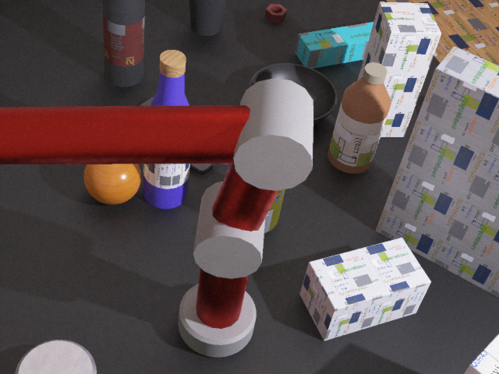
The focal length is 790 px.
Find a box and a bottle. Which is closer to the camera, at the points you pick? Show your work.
Box: at (333, 45), depth ≈ 127.4 cm
Bottle: at (360, 121), depth ≈ 106.4 cm
Comparison: 106.4 < 127.4
Closer to the camera: bottle
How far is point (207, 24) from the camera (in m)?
1.295
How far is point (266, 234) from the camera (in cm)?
104.0
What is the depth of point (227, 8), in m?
1.378
